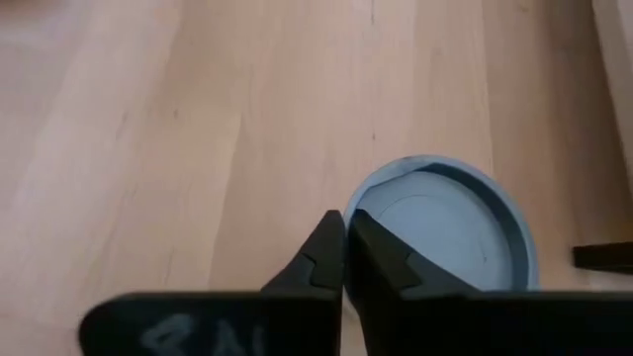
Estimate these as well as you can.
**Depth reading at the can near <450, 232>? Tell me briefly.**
The depth of the can near <450, 232> is 11.0 centimeters.

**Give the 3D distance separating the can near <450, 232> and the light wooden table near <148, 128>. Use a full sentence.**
In the real scene, the can near <450, 232> and the light wooden table near <148, 128> are separated by 14.5 centimeters, point to point.

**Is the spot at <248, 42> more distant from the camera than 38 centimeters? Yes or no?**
no

